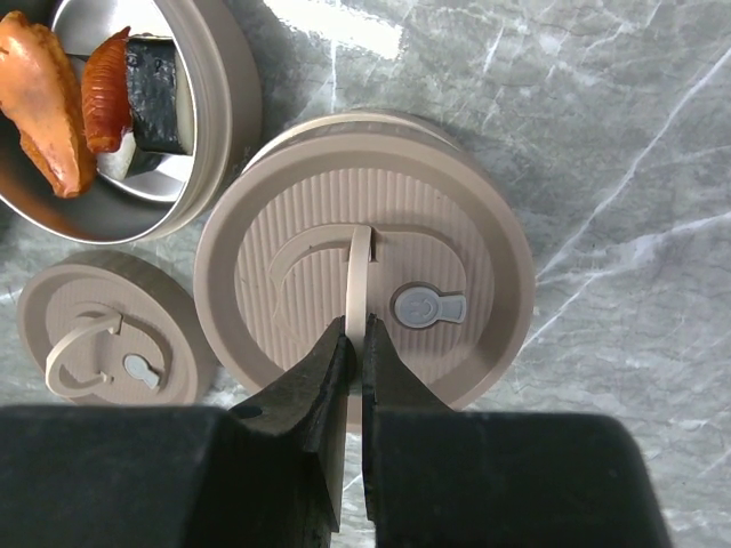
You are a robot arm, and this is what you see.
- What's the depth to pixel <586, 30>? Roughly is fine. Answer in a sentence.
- Along the camera's viewing axis, pixel <586, 30> is 17 cm out.
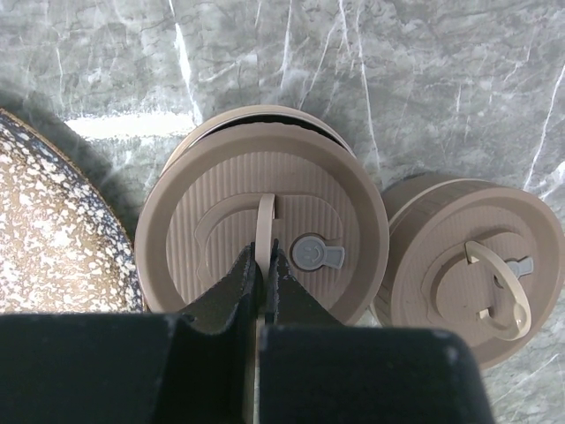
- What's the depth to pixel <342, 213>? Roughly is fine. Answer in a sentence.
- Along the camera's viewing axis, pixel <342, 213> is 16 cm out.
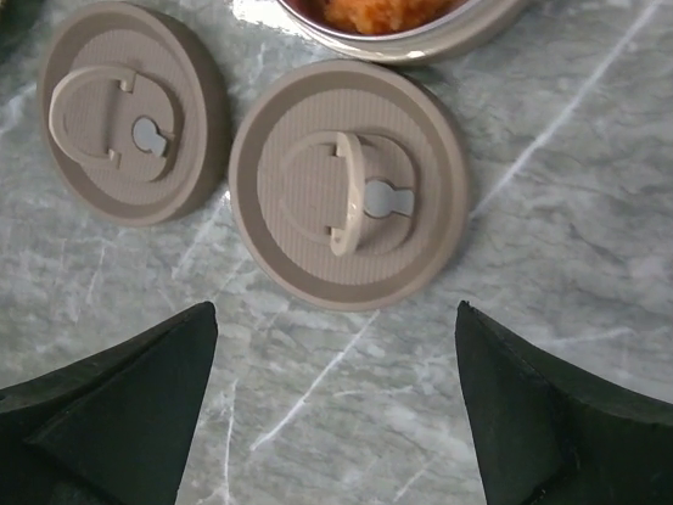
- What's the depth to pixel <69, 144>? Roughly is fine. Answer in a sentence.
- Along the camera's viewing axis, pixel <69, 144> is 24 cm out.
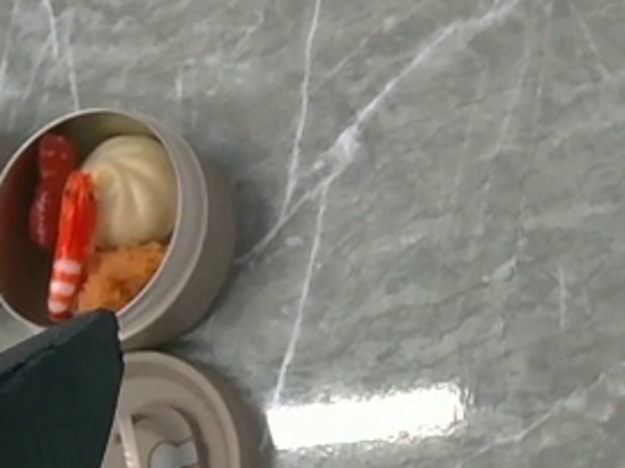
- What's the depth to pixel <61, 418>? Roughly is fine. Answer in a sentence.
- Along the camera's viewing axis, pixel <61, 418> is 13 cm out.
